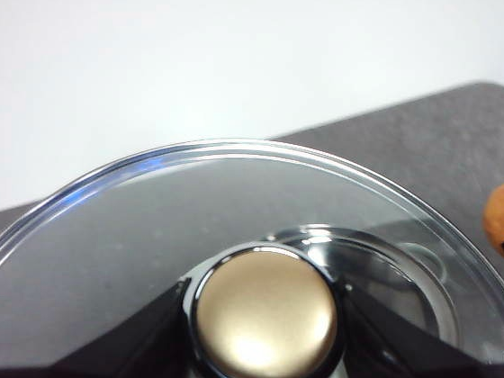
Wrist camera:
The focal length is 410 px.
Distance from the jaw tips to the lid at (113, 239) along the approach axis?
5.9 cm
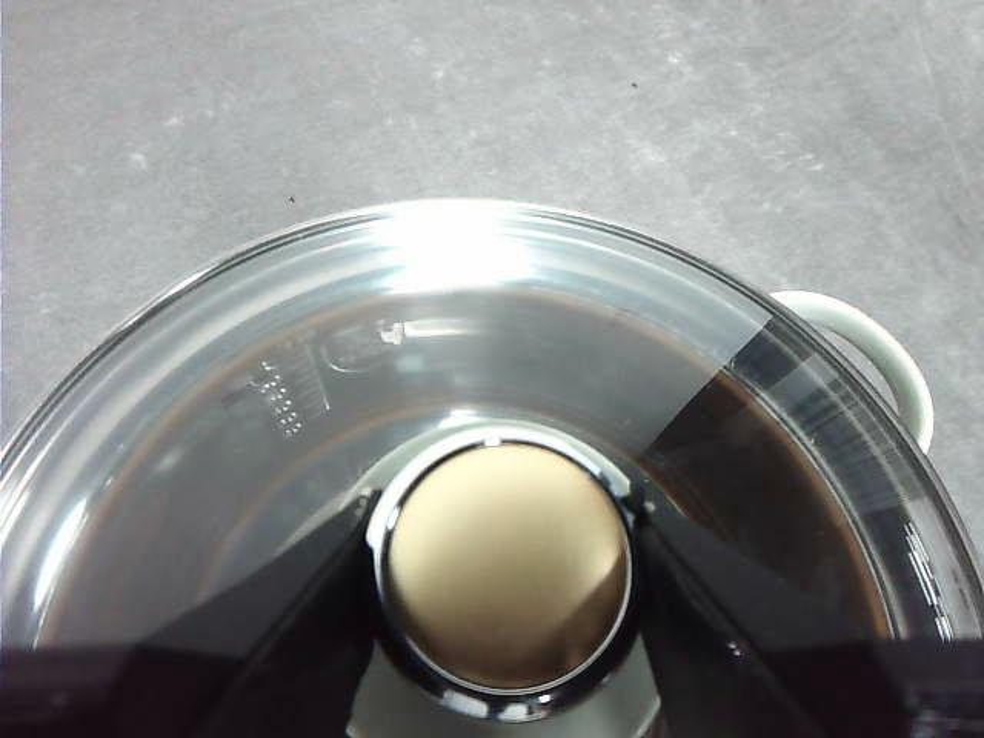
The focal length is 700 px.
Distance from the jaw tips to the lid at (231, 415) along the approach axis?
4.8 cm
